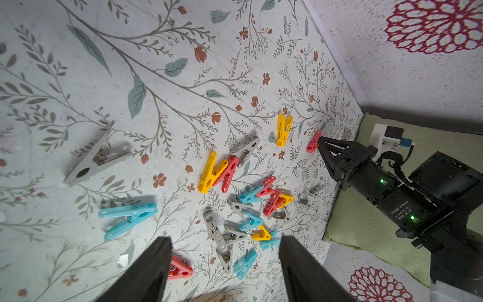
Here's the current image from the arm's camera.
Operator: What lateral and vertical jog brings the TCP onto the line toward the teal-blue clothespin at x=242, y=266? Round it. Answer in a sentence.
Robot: You'd go 3 cm to the right and 26 cm down.
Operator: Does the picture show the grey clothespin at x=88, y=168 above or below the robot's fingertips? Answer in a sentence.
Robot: In the picture, the grey clothespin at x=88, y=168 is above the robot's fingertips.
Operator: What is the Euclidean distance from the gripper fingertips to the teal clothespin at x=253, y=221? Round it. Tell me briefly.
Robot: Something like 24 cm.
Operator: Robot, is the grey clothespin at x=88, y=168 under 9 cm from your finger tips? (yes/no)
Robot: no
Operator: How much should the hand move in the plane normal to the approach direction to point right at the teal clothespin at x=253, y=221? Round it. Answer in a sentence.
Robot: The sideways and vertical offset from the gripper's axis to the teal clothespin at x=253, y=221 is 5 cm to the right and 17 cm down.
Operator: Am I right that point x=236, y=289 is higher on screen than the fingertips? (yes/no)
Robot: No.
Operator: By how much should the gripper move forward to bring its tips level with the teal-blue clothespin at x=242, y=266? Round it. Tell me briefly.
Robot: The teal-blue clothespin at x=242, y=266: 14 cm.
